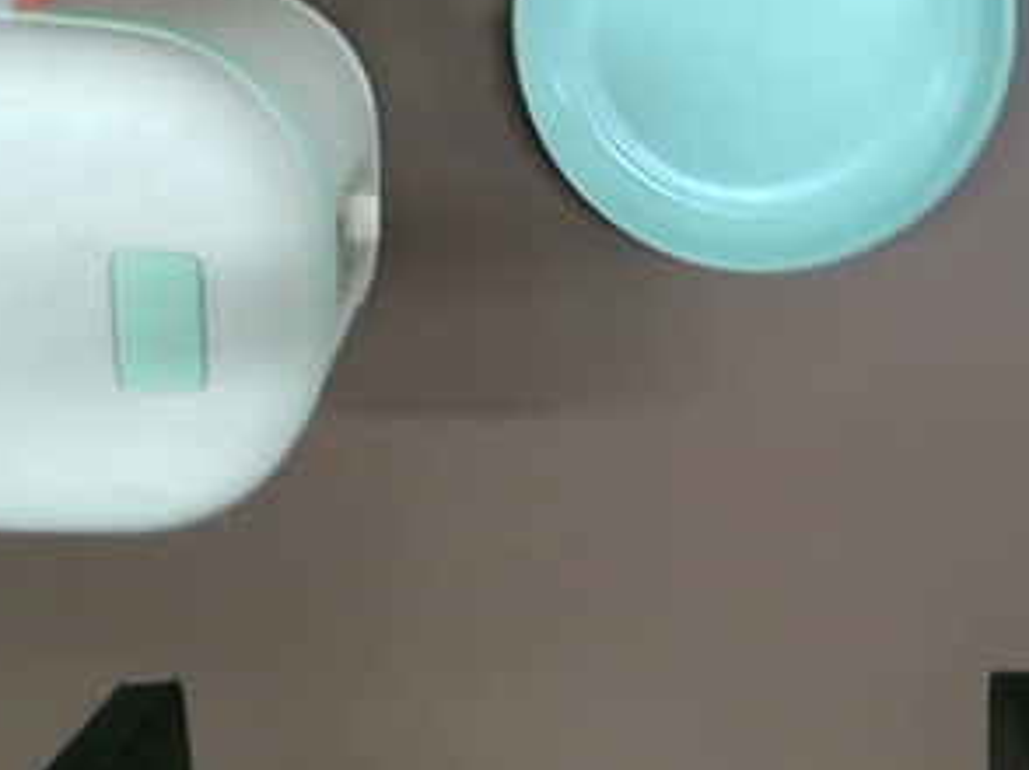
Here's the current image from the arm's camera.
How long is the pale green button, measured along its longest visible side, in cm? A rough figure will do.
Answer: 4
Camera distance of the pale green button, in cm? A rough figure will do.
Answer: 39
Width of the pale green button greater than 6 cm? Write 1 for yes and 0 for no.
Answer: 0
